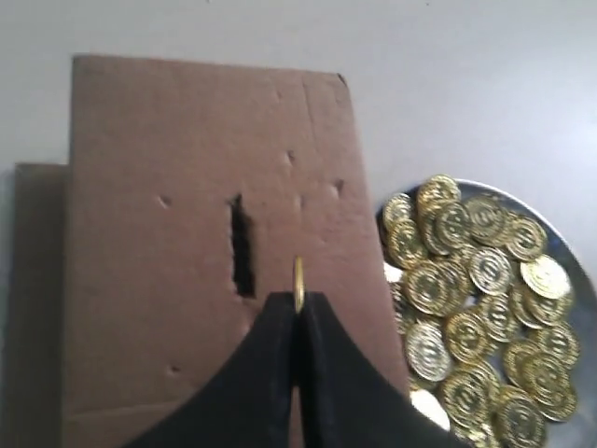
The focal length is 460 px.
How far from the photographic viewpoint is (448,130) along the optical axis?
0.387 meters

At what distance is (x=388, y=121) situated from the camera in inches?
14.75

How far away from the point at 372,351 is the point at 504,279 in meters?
0.188

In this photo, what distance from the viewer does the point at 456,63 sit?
1.366ft

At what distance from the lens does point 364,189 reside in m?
0.220

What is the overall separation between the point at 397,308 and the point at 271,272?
0.475 feet

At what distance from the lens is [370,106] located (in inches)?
14.80

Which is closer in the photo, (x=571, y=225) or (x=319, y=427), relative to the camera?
(x=319, y=427)

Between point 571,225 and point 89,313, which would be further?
point 571,225

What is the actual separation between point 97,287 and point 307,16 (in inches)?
11.80

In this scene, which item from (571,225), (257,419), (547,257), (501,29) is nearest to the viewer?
(257,419)

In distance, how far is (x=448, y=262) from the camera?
33.3cm

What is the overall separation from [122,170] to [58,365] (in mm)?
135

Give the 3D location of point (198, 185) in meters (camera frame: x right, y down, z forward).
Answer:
(-0.043, -0.008, 0.201)

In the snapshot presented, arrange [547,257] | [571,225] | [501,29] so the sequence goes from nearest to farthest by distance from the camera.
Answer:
[547,257], [571,225], [501,29]

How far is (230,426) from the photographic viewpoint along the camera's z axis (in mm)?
62

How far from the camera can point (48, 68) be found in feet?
1.042

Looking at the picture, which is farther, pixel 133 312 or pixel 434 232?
pixel 434 232

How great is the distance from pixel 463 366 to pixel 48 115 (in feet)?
1.055

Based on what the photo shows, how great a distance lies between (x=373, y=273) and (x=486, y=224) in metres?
0.179

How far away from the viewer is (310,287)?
19.8 cm

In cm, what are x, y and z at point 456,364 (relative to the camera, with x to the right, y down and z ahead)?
(10.6, 10.7, 30.8)

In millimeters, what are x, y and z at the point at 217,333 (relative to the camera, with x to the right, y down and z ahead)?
(-31, 52, 183)
